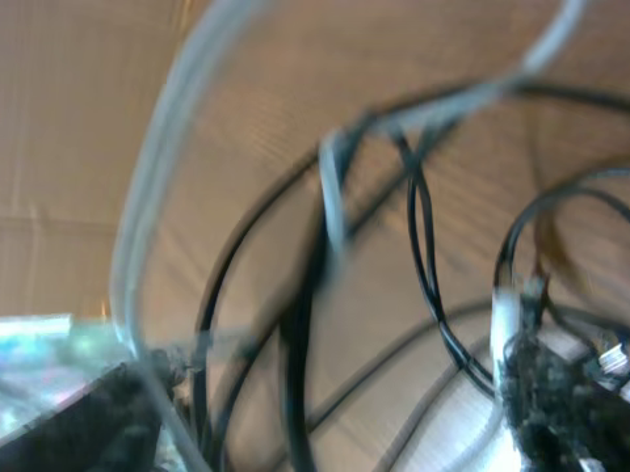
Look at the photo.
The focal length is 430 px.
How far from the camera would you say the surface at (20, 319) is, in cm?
83.5 cm

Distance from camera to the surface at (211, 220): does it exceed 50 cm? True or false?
True

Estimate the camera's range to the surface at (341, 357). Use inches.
16.0 in

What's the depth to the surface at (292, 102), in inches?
19.6 in

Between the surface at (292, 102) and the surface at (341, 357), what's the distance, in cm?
29.1 cm

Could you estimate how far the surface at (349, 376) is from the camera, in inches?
15.6 in

